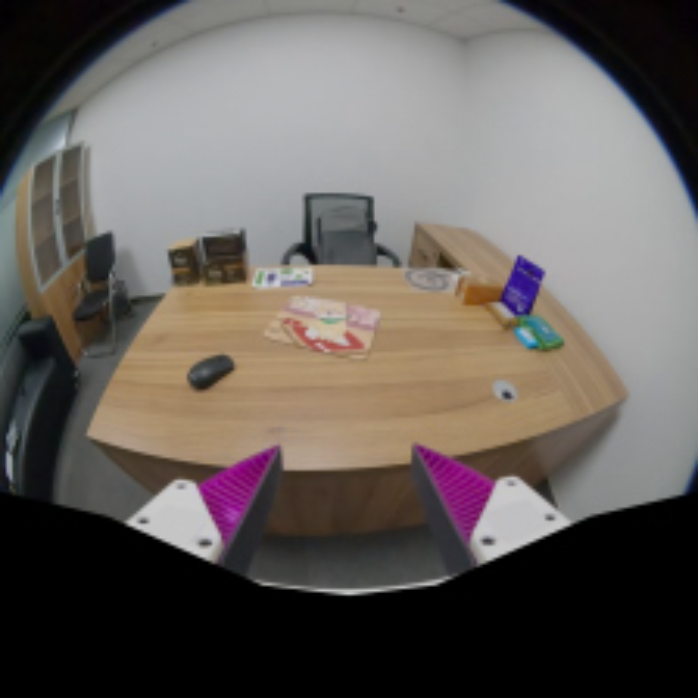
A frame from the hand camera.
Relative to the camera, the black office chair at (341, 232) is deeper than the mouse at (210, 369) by 91.2 centimetres.
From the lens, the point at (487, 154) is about 131.1 centimetres away.
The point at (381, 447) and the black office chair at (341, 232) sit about 126.7 centimetres from each other.
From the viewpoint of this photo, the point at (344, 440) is 44.8 centimetres away.
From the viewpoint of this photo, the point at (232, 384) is 51.3 centimetres away.
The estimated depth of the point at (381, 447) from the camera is 44.3 centimetres.
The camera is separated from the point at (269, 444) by 42.7 centimetres.
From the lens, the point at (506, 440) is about 45.9 centimetres away.
